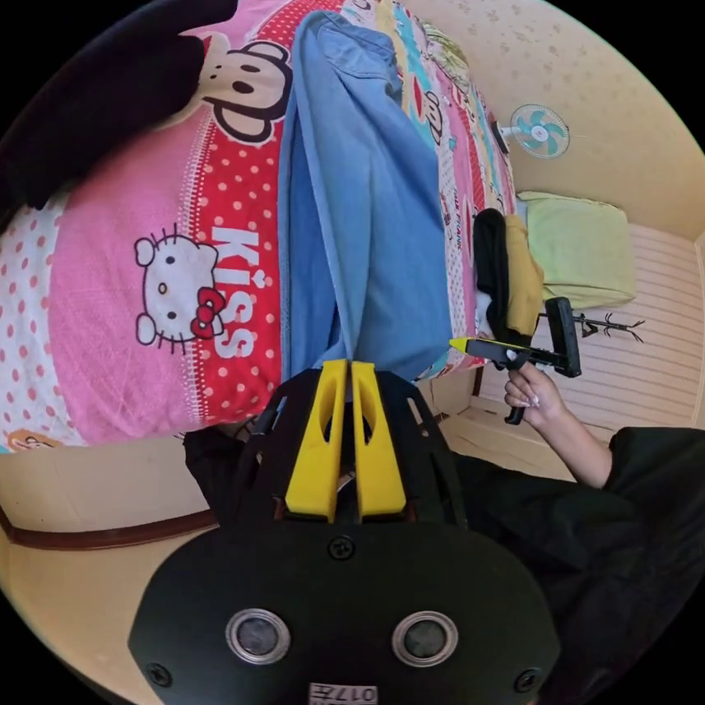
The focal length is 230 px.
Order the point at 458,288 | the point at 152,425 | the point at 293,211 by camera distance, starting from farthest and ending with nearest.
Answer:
the point at 458,288
the point at 293,211
the point at 152,425

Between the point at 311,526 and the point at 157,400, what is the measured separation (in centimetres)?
19.8

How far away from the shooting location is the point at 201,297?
0.172m

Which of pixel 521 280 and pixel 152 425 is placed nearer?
pixel 152 425

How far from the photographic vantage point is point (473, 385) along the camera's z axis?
2974 millimetres

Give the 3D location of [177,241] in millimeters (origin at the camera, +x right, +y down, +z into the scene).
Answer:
(-146, -95, 149)

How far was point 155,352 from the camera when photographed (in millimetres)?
151

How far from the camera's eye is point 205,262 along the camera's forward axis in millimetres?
169

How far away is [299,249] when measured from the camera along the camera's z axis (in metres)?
0.221

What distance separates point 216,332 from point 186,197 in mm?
130

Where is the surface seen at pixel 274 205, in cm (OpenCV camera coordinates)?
(-8.0, -15.4, 20.7)

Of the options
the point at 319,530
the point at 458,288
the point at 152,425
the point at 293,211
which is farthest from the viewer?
the point at 458,288

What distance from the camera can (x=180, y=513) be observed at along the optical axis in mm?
674

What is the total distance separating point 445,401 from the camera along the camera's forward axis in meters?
2.338

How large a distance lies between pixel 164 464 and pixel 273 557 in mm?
1006

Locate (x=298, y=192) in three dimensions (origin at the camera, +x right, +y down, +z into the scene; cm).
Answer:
(-5.7, -17.1, 21.1)

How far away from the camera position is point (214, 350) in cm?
18.8

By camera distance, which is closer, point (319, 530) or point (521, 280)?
point (319, 530)

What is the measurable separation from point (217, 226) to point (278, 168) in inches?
4.00

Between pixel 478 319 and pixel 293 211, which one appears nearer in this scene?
pixel 293 211

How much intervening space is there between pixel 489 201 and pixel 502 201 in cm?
34.3

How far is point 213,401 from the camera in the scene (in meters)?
0.196
